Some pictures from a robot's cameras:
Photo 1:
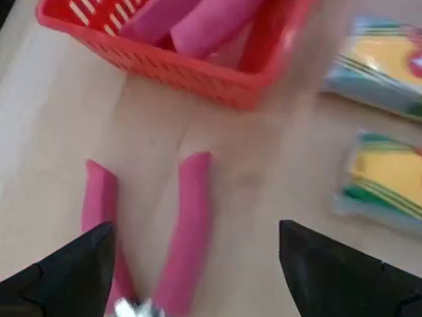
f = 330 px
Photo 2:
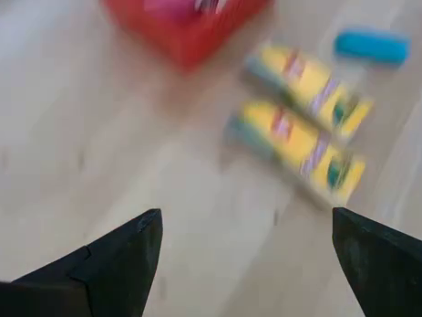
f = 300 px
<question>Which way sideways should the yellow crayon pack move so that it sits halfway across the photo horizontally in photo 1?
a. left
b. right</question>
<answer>a</answer>
